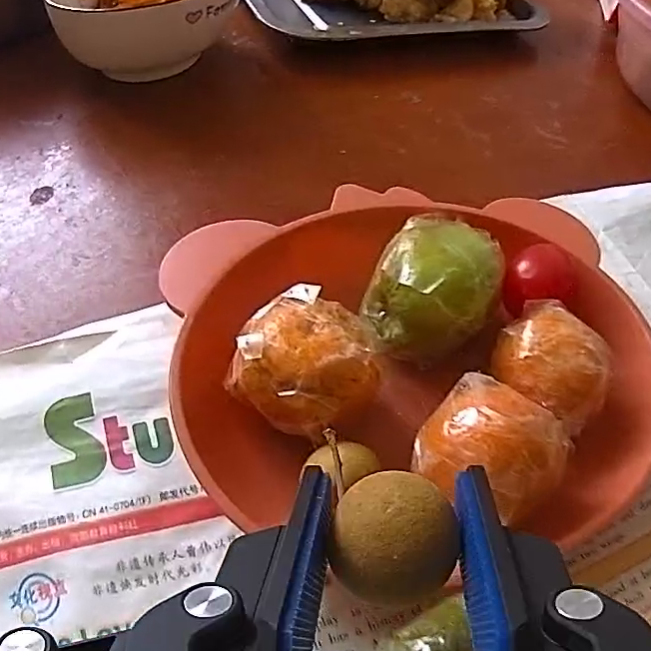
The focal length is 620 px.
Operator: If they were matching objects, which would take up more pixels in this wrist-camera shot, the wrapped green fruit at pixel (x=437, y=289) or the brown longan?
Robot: The brown longan
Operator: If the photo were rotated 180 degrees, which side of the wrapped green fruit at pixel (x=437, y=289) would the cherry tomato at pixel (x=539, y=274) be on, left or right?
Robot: Left
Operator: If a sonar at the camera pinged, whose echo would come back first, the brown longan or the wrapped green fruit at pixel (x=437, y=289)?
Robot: The brown longan
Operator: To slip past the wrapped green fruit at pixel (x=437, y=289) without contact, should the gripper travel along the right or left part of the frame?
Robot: Left
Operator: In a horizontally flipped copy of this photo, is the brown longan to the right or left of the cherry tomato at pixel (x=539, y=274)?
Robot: Right
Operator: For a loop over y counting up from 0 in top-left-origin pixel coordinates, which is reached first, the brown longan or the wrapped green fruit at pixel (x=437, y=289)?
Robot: The wrapped green fruit
